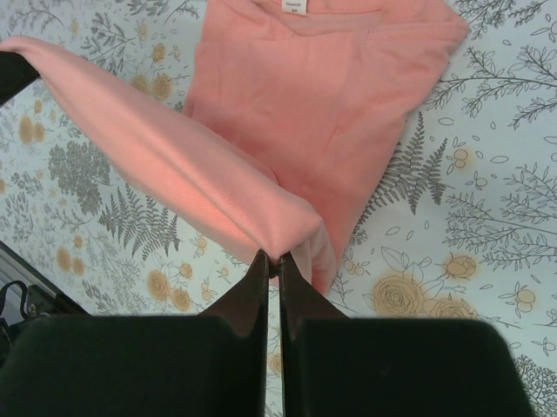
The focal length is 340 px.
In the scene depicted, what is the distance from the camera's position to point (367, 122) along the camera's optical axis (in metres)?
0.271

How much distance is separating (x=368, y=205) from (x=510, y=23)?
0.156m

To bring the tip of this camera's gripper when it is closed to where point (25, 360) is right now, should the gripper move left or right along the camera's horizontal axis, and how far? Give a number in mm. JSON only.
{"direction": "left", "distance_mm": 22}

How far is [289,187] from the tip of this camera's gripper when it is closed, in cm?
16.5

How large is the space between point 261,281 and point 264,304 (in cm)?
1.8

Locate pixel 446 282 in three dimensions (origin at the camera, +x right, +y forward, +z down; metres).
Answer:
(0.130, 0.262, 0.054)

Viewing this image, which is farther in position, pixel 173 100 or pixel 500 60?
pixel 173 100

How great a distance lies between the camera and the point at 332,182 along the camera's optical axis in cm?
28.7

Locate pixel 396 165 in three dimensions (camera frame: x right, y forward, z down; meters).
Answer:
(0.093, 0.271, -0.037)

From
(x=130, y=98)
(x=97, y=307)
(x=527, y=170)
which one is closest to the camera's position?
(x=130, y=98)

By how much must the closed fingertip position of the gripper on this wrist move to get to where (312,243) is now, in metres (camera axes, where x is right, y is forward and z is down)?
(0.017, 0.004, -0.005)

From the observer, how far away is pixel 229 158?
0.528 feet

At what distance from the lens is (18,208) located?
23.24 inches

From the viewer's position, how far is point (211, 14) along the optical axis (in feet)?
1.123

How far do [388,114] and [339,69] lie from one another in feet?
0.199

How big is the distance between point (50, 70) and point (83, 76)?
1.06 inches

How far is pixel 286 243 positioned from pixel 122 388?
10.6 cm

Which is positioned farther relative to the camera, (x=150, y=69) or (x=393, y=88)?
(x=150, y=69)

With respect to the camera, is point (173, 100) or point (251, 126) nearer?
point (251, 126)

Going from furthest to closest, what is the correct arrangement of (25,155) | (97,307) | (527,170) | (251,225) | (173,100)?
(25,155), (97,307), (173,100), (527,170), (251,225)

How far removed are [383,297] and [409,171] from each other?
10.7cm

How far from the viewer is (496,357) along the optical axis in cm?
3.1

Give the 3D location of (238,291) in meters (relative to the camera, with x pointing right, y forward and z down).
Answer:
(-0.011, 0.095, 0.022)

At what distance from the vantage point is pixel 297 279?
10.5 cm

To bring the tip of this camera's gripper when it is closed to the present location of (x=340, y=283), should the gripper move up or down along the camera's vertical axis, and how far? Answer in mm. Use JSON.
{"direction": "down", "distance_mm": 45}

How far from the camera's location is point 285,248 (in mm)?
134

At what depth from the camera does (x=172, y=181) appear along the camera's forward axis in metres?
0.160
